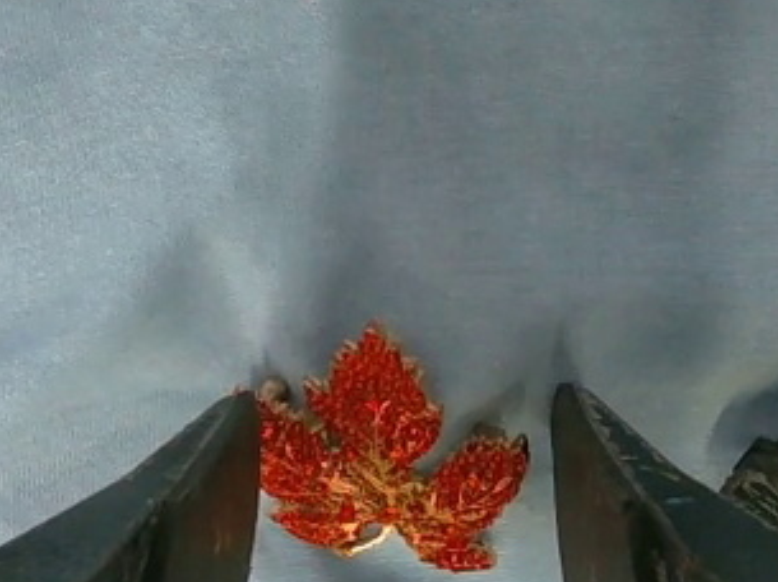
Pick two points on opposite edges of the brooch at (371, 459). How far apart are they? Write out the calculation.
Real size ≈ 4.4 cm
Edges: (270, 382), (493, 552)
Size in the image = √((493 - 270)² + (552 - 382)²) = 280 px
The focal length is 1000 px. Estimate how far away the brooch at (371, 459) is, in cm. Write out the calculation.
Distance from the camera = focal length · real size / size in the image = 1000 · 4.4 / 280 = 15.7 cm
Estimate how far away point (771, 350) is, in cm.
13.6
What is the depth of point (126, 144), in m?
0.137
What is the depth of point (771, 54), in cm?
12.1
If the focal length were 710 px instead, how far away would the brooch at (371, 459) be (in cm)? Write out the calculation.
Distance from the camera = focal length · real size / size in the image = 710 · 4.4 / 280 = 11.2 cm
